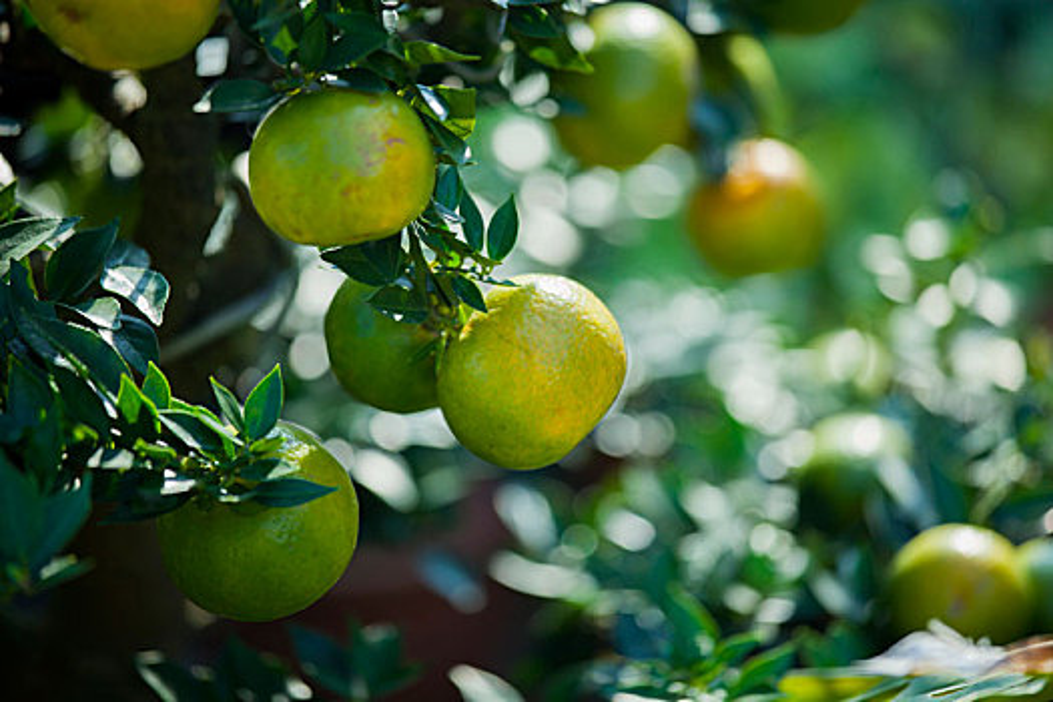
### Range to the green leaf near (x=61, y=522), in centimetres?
48 cm

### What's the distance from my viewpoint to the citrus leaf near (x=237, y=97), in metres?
0.53 m

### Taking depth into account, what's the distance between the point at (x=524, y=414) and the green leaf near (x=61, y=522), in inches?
6 in

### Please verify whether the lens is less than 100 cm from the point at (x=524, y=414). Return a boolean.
true

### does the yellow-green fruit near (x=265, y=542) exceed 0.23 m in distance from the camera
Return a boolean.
true

